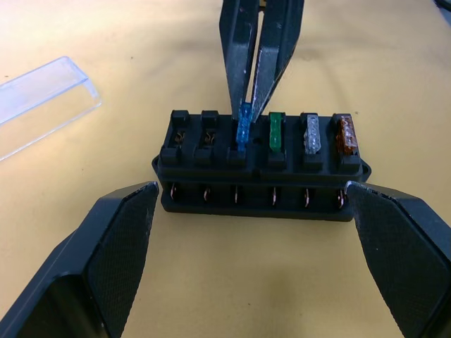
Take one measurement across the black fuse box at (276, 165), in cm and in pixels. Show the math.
True size: about 10.8 cm
Edges: (152, 161), (370, 168)
Size in pixels = sqrt((370 - 152)^2 + (168 - 161)^2) = 218 px
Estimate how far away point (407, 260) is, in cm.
6.7
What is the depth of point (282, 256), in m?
0.123
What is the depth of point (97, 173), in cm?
15.5
